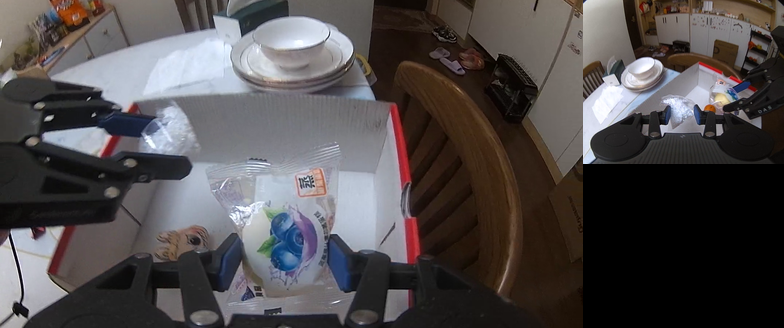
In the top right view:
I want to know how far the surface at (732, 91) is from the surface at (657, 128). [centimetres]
16.1cm
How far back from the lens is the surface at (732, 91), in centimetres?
17.2cm
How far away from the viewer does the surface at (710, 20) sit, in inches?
54.0in
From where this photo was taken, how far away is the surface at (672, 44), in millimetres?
2189mm
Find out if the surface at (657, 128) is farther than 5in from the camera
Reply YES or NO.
NO
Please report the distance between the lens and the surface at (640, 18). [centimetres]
212.5cm
